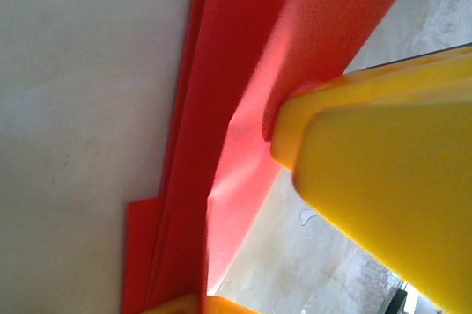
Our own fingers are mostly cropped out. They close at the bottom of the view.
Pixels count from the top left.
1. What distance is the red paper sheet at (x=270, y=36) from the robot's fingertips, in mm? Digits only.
71
